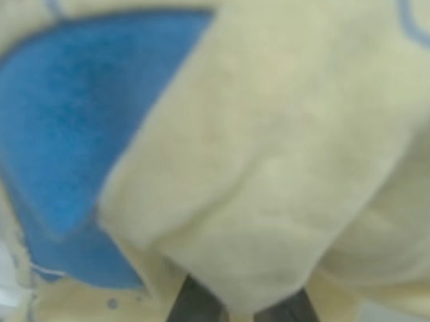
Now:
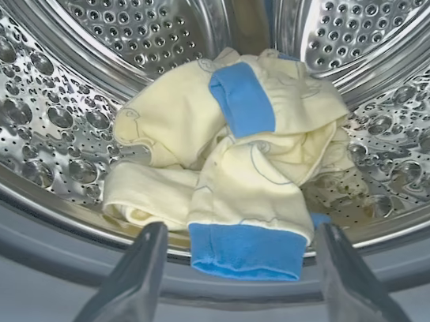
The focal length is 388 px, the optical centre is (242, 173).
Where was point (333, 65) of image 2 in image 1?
out of view
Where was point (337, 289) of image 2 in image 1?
moved
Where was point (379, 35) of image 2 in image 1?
out of view
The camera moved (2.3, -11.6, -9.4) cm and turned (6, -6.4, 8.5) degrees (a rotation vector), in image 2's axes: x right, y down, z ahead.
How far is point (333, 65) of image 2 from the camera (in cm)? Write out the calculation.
In image 1: out of view, so can't triangulate
Depth by eye ≈ 43.1 cm
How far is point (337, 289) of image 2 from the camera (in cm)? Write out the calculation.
In image 1: it moved, so can't triangulate
Depth by eye ≈ 8.5 cm
